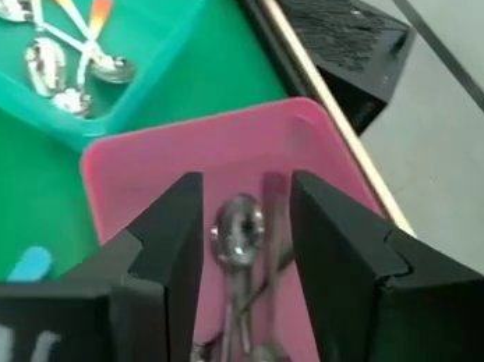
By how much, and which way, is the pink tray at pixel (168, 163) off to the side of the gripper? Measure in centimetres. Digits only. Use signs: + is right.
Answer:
-3.4
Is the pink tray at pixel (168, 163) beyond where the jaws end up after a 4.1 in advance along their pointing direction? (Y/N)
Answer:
Y
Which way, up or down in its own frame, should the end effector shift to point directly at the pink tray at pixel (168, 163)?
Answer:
down
